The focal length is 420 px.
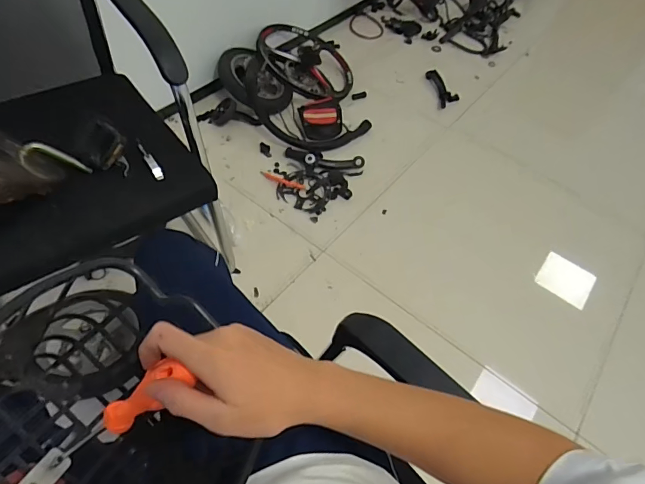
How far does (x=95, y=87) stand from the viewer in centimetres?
92.1

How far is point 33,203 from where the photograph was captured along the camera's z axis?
711 mm

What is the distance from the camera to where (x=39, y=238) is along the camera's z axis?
0.694m

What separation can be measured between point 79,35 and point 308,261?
834 millimetres

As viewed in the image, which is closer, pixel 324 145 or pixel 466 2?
pixel 324 145

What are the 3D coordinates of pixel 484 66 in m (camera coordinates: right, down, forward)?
(0.719, -0.780, 1.884)

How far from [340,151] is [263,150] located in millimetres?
273

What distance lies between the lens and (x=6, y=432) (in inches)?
14.97

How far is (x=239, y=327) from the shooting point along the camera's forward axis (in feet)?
1.120

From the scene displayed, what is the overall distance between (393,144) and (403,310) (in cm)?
63.5

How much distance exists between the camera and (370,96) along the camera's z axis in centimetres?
168.7

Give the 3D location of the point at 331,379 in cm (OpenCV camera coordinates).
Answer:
(0.7, 10.5, 32.5)

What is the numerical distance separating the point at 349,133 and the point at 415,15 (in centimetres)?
103.5

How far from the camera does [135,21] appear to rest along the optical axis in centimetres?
71.5

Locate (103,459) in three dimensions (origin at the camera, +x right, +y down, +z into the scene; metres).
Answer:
(-0.222, 0.220, 0.429)

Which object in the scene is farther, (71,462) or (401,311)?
(401,311)

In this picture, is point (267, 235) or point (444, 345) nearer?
point (444, 345)

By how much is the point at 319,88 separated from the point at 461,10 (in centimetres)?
98.9

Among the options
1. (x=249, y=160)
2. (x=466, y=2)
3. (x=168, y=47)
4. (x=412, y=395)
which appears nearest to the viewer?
(x=412, y=395)

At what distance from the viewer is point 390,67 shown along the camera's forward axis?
5.989 feet

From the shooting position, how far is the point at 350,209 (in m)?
1.359

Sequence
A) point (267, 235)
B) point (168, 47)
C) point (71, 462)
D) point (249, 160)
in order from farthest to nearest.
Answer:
point (249, 160), point (267, 235), point (168, 47), point (71, 462)

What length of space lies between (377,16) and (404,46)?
264 millimetres
